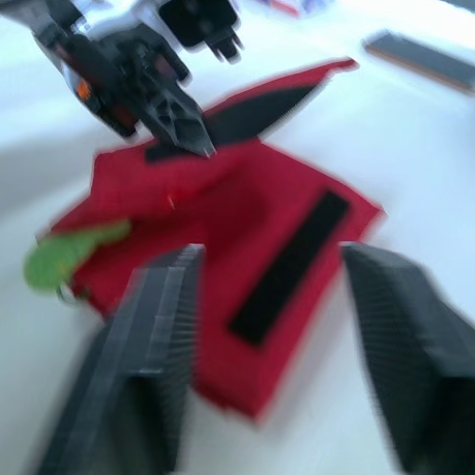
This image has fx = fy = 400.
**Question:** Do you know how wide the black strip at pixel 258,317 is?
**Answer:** 1.9 centimeters

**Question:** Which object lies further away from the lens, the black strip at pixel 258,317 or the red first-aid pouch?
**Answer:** The red first-aid pouch

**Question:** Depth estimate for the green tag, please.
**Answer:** 21.4 centimeters

